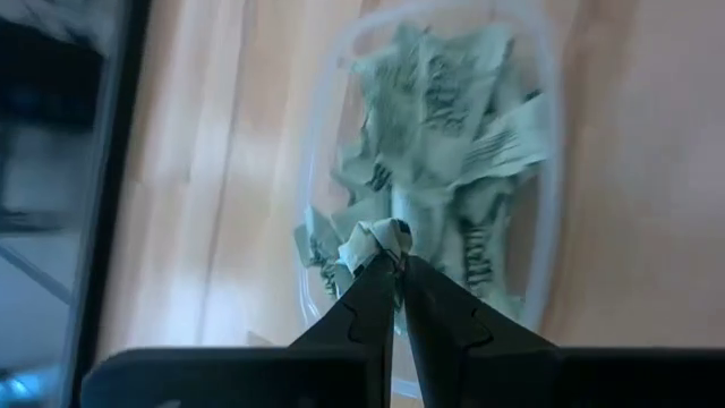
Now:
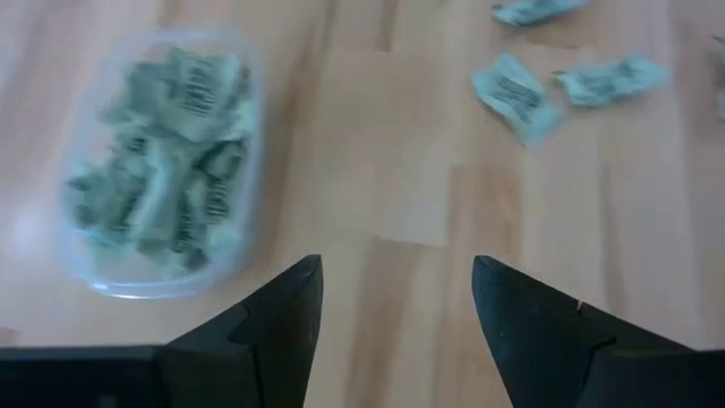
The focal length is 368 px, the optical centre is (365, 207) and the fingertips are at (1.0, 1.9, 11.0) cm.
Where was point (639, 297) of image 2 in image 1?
out of view
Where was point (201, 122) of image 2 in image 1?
[453, 146]
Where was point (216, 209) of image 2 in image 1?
[479, 272]
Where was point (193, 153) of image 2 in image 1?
[444, 194]
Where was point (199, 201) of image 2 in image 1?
[458, 264]
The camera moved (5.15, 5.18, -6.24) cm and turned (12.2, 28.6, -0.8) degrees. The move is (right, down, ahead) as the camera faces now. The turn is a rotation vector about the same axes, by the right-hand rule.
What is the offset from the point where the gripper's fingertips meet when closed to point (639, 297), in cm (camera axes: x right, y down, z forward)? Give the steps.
In image 1: out of view, so can't triangulate
Estimated depth ≈ 19.1 cm
Right of the camera ≈ 14.4 cm
Down from the camera ≈ 4.7 cm
Offset = (right, down, depth) - fingertips = (14.4, 4.7, 19.1) - (1.0, 1.9, 11.0) = (13.4, 2.8, 8.1) cm
Between the fingers? no
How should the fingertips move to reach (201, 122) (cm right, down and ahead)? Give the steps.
In image 1: (453, 146)
Lens distortion: small
With the camera's turn undone = (453, 146) rotated by (-12.2, -28.6, 0.8) degrees = (265, 226)
Shift in y = 226 - 122 = 104 px
Pixels from centre = 226 - 207 = 19 px
Depth = (focal length · move down - pixels from centre · move ahead) / shift = (368 · 5.18 - 19 · (-6.24)) / 104 = (1906.24 - (-118.56)) / 104 = 2024.8 / 104 = 19.5 cm
Right of the camera = (x - centre x) · depth / focal length = (201 - 365) · 19.5 / 368 = -8.7 cm
Down from the camera = (y - centre y) · depth / focal length = (122 - 207) · 19.5 / 368 = -4.5 cm
Offset = (right, down, depth) - fingertips = (-8.7, -4.5, 19.5) - (1.0, 1.9, 11.0) = (-9.7, -6.4, 8.5) cm
Between the fingers? no
